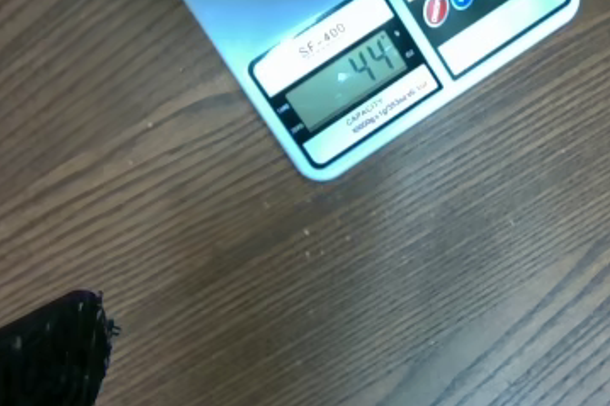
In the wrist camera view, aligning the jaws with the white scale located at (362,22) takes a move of 0.006 m to the left and 0.007 m up.
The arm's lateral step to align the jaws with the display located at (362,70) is 0.006 m to the left.
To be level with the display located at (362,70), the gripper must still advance 0.162 m.
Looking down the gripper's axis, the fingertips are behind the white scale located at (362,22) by 0.167 m.
